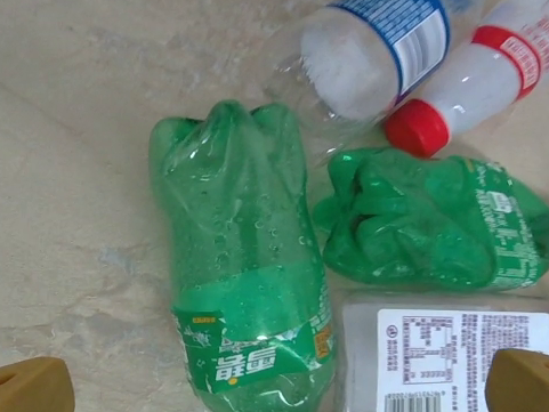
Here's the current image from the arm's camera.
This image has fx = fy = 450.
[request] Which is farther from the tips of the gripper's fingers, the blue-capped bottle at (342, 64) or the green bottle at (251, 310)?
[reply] blue-capped bottle
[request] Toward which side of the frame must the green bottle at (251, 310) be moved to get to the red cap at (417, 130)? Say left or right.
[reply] right
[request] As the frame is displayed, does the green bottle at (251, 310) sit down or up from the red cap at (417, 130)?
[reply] down
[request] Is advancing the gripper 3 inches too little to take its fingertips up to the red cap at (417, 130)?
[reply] Yes.
